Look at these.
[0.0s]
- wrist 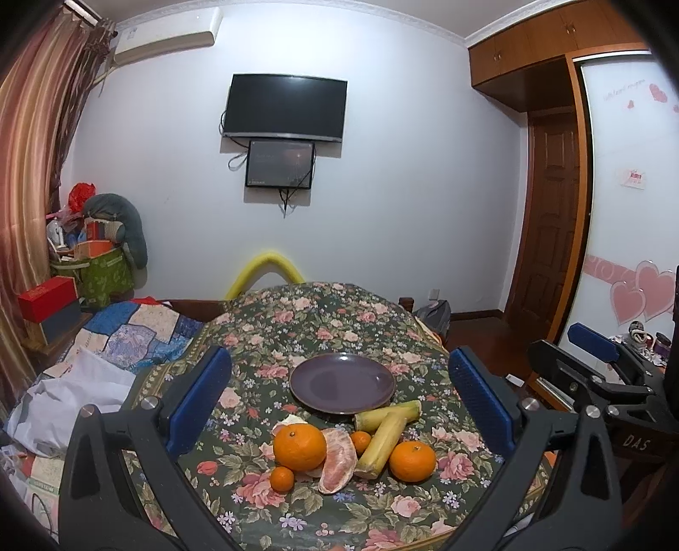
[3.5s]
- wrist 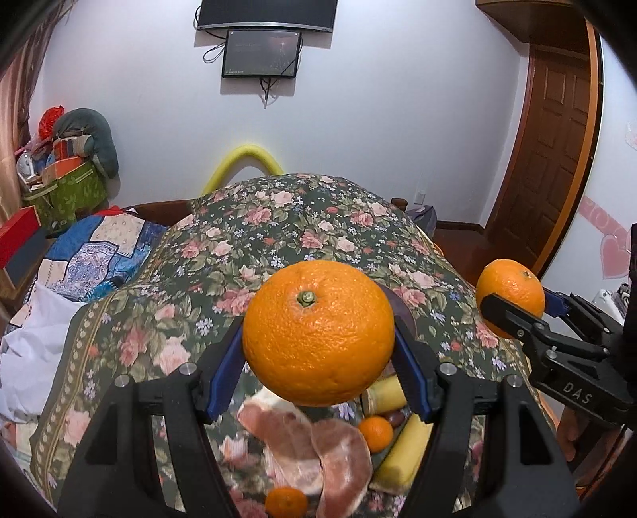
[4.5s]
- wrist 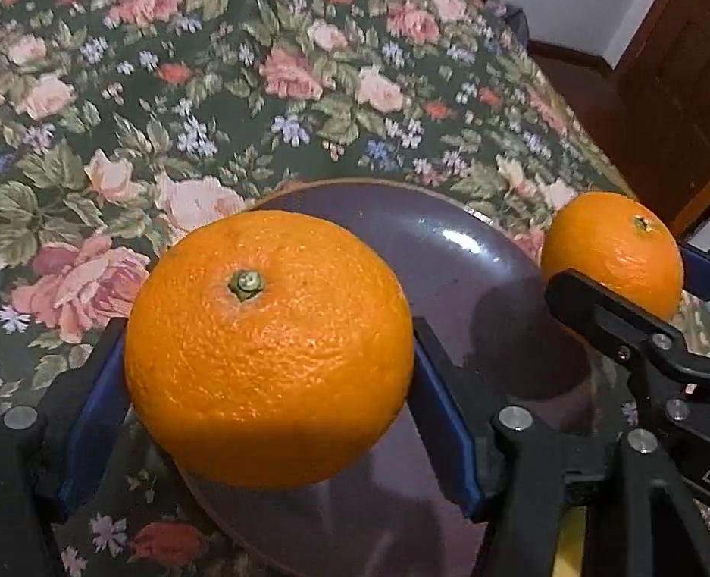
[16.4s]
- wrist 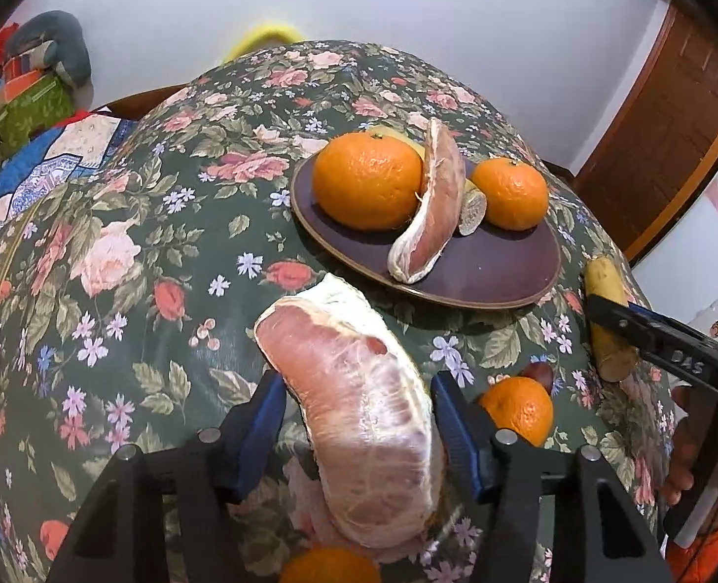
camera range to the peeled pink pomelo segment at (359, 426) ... 95 mm
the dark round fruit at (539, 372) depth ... 130 mm
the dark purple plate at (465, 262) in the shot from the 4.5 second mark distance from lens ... 236 mm
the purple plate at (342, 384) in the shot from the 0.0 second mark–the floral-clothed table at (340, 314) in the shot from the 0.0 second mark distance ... 337 mm
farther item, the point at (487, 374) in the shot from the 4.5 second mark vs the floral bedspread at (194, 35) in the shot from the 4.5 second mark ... The floral bedspread at (194, 35) in the shot from the 4.5 second mark
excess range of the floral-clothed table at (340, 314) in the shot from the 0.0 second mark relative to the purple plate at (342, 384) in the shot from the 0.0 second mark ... 327 mm
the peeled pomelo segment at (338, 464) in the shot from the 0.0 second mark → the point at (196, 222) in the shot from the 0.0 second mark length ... 1590 mm
